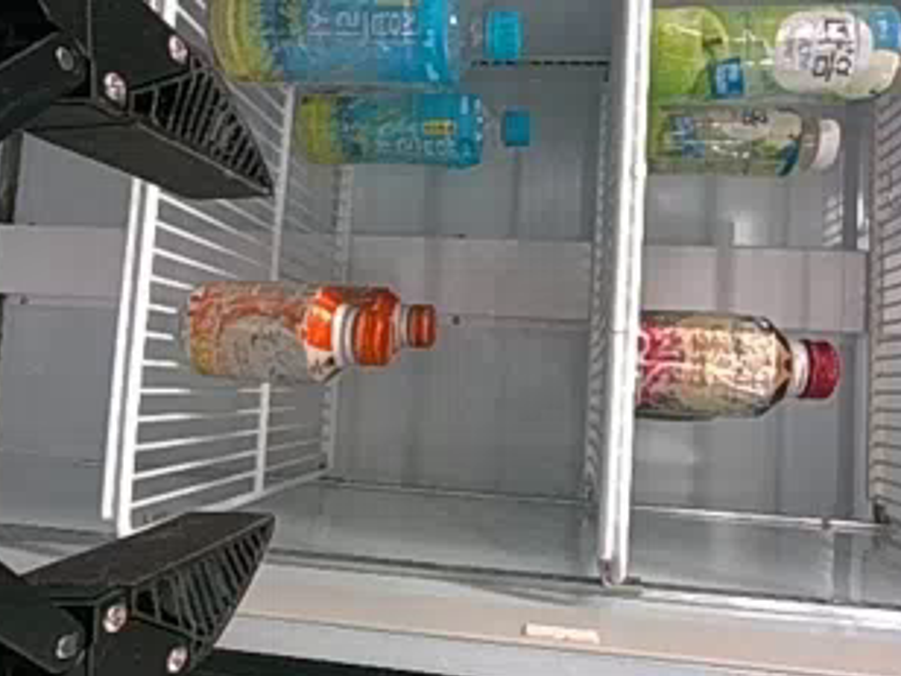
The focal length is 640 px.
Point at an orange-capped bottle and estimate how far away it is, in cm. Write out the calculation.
Pixel: (282, 332)
Edge pixels: (308, 285), (308, 381)
Span in pixels = 381 - 285 = 96 px
Physical span ~ 6.2 cm
Depth = focal length * physical span / span in pixels = 640 * 6.2 / 96 = 41.3 cm
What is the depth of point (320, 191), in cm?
67.9
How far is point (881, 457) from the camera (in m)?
0.624
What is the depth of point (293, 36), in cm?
41.5
